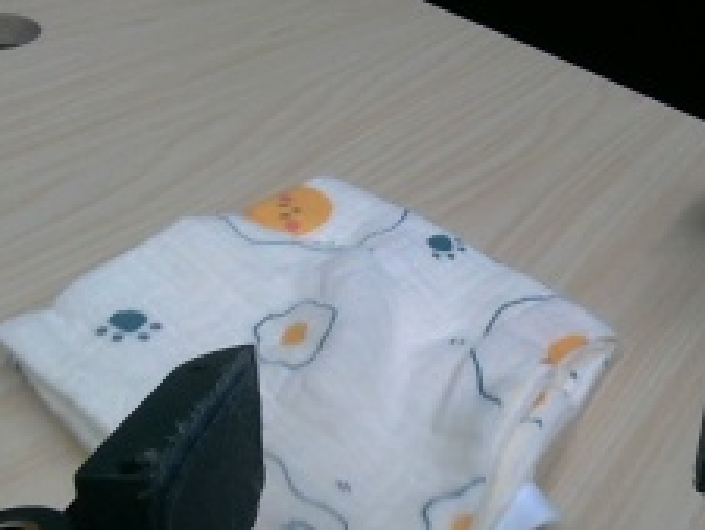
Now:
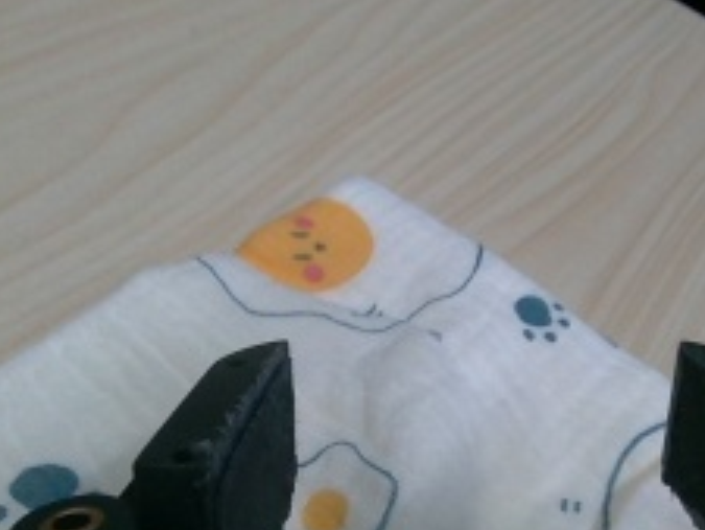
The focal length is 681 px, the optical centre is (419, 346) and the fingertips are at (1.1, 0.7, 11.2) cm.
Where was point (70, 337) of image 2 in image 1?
[139, 251]
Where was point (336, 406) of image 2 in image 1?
[302, 285]
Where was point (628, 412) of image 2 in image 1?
[501, 293]
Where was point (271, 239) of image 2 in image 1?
[265, 207]
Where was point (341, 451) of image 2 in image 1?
[305, 305]
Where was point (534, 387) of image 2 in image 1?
[437, 281]
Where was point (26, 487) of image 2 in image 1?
[118, 320]
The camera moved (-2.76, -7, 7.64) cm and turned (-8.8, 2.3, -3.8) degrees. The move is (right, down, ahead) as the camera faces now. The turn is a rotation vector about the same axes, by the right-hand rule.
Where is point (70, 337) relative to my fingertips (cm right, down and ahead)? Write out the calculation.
In image 1: (139, 251)
Lens distortion: small
Without the rotation = (139, 251) rotated by (8.8, -2.3, 3.8) degrees = (106, 118)
Parallax in y = 118 - 337 = -219 px
Pixels from centre = 118 - 346 = -228 px
Depth = (focal length × move down - pixels from centre × move ahead) / parallax = (681 × (-7) - (-228) × 7.64) / (-219) = (-4767 - (-1741.92)) / (-219) = -3025.08 / (-219) = 13.8 cm
Right of the camera = (x - centre x) × depth / focal length = (70 - 419) × 13.8 / 681 = -7.1 cm
Down from the camera = (y - centre y) × depth / focal length = (337 - 346) × 13.8 / 681 = -0.2 cm
From the fingertips = (right, down, depth) - fingertips = (-7.1, -0.2, 13.8) - (1.1, 0.7, 11.2) = (-8.2, -0.9, 2.6) cm
Would closing now pinch that exact spot? no
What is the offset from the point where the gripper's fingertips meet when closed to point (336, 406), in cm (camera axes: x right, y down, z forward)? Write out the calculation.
In image 1: (302, 285)
Lens distortion: small
Without the rotation = (302, 285) rotated by (8.8, -2.3, 3.8) degrees = (278, 167)
Parallax in y = 167 - 406 = -239 px
Pixels from centre = 167 - 346 = -179 px
Depth = (focal length × move down - pixels from centre × move ahead) / parallax = (681 × (-7) - (-179) × 7.64) / (-239) = (-4767 - (-1367.56)) / (-239) = -3399.44 / (-239) = 14.2 cm
Right of the camera = (x - centre x) × depth / focal length = (336 - 419) × 14.2 / 681 = -1.7 cm
Down from the camera = (y - centre y) × depth / focal length = (406 - 346) × 14.2 / 681 = 1.3 cm
From the fingertips = (right, down, depth) - fingertips = (-1.7, 1.3, 14.2) - (1.1, 0.7, 11.2) = (-2.8, 0.6, 3.0) cm
Would closing now pinch that exact spot? no
